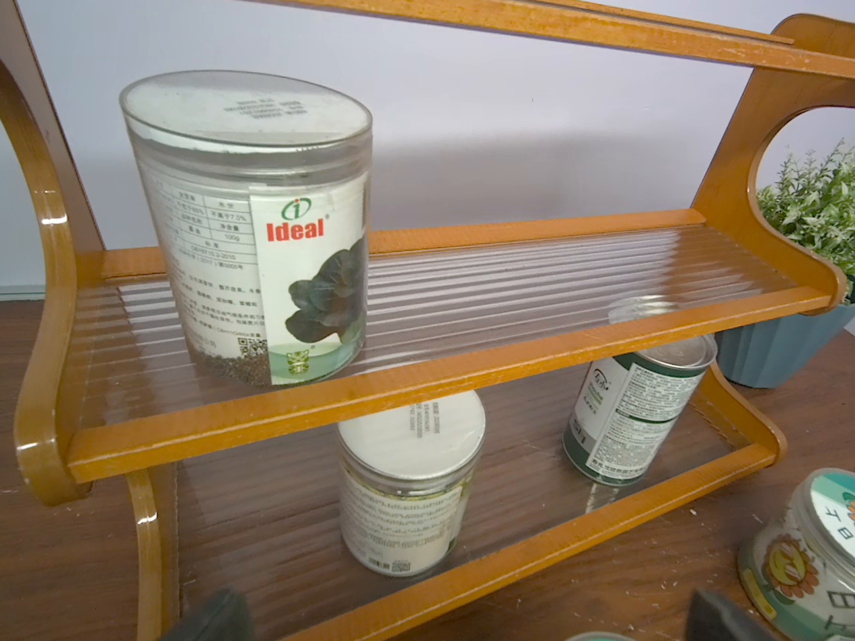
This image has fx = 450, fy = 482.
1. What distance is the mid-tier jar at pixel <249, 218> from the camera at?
Close to 15.5 centimetres.
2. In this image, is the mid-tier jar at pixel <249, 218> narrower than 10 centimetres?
Yep.
